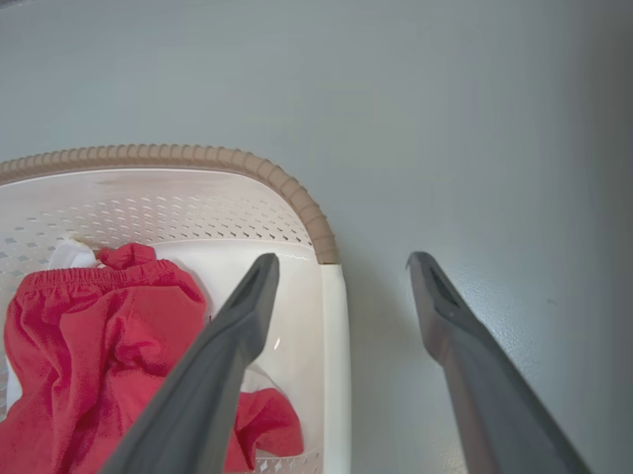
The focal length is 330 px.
Input: Quick one: point (262,130) nearer the lens than point (168,391)?
(A) Yes
(B) No
Output: B
Input: How far off is point (290,356) from whoever took this picture?
(A) 189 mm
(B) 273 mm
Output: B
Input: For this photo, is point (512,129) or point (200,98) closer to the camera?
(A) point (200,98)
(B) point (512,129)
Output: B
Input: Could you estimate how far point (547,293) is from the camera?
(A) 538 mm
(B) 1176 mm
(C) 246 mm
Output: C
Input: how far between point (353,167) and point (512,129)
(A) 292 mm
(B) 66 mm
(C) 31 mm
(D) 139 mm
Output: D
